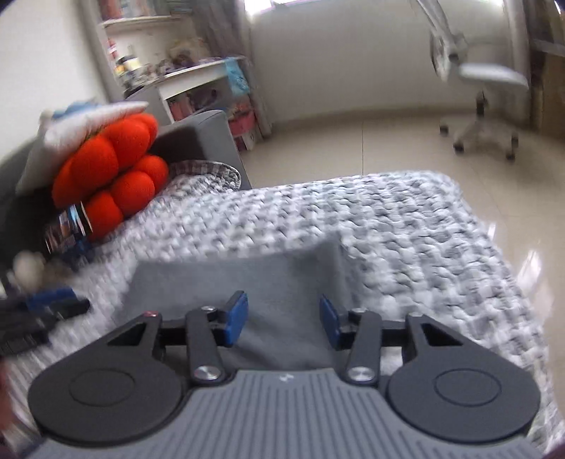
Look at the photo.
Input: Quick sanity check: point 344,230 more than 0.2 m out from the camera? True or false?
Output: True
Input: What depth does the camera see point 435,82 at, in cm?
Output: 154.1 cm, roughly.
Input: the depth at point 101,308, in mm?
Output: It's about 332 mm away.
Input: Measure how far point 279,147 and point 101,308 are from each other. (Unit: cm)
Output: Best guess: 176.3 cm.
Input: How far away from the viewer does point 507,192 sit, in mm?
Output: Roughly 849 mm from the viewpoint.
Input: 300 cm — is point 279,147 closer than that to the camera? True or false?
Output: True
